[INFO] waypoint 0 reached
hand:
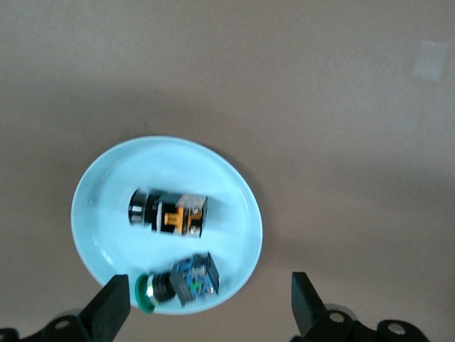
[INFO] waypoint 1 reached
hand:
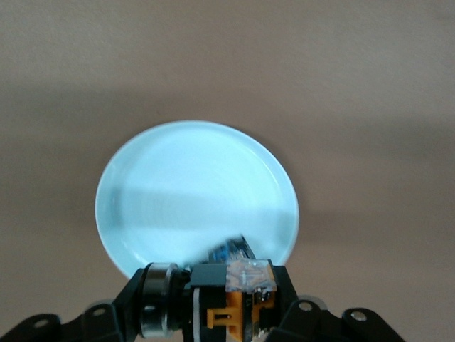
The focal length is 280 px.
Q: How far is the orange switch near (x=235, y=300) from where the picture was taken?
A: About 4.8 inches
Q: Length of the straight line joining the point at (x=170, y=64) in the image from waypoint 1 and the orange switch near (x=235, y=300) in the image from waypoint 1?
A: About 7.4 inches
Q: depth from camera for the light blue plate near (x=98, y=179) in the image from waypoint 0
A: About 10.5 inches
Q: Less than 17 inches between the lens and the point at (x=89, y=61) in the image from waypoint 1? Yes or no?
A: Yes
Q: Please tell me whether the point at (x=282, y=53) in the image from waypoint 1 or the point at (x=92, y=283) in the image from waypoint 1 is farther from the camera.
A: The point at (x=92, y=283) in the image from waypoint 1
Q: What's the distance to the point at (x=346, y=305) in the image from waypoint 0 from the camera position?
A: About 11.7 inches
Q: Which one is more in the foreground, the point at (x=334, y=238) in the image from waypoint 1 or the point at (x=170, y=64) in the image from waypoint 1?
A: The point at (x=170, y=64) in the image from waypoint 1
